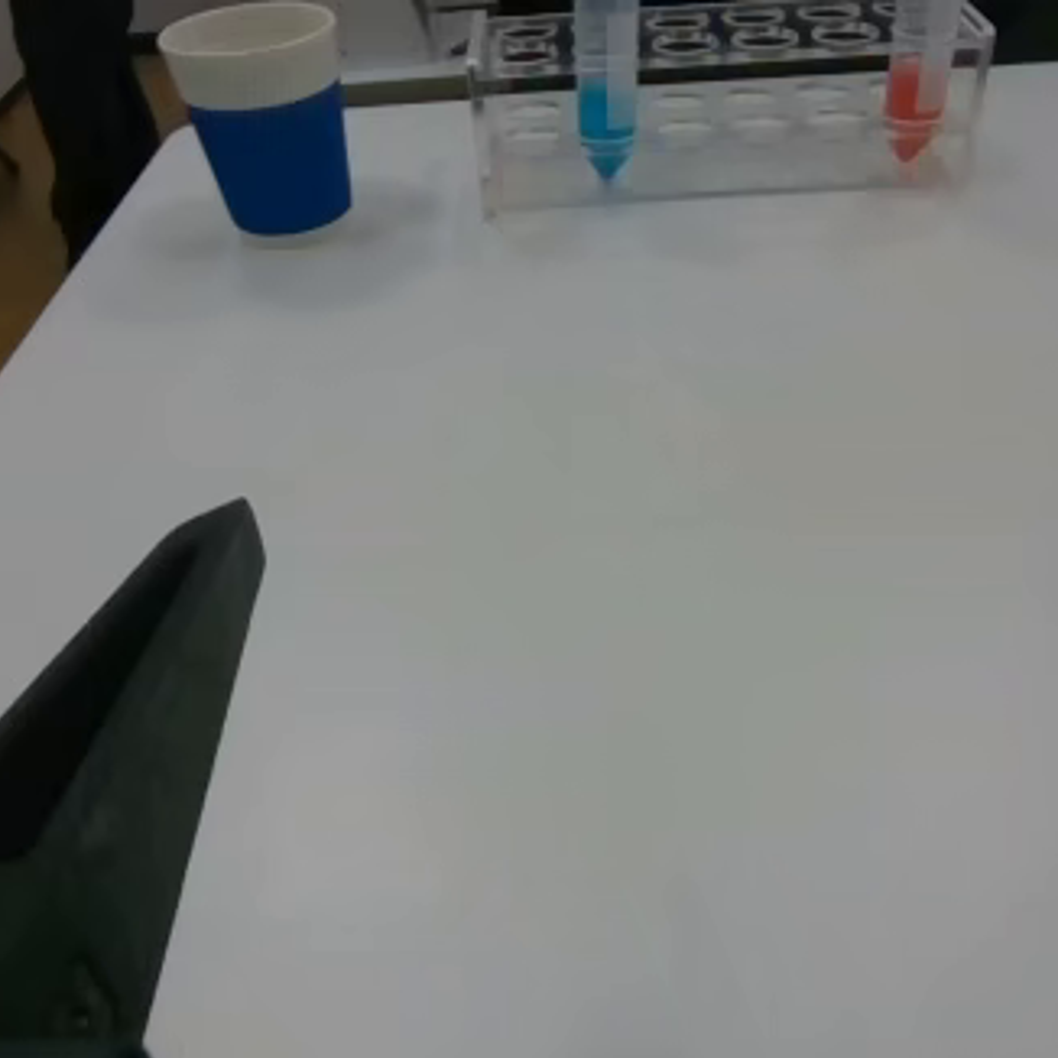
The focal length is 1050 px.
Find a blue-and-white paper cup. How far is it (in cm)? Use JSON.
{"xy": [277, 134], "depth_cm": 46.2}
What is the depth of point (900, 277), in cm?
45.0
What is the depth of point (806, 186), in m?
0.52
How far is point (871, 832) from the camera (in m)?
0.25
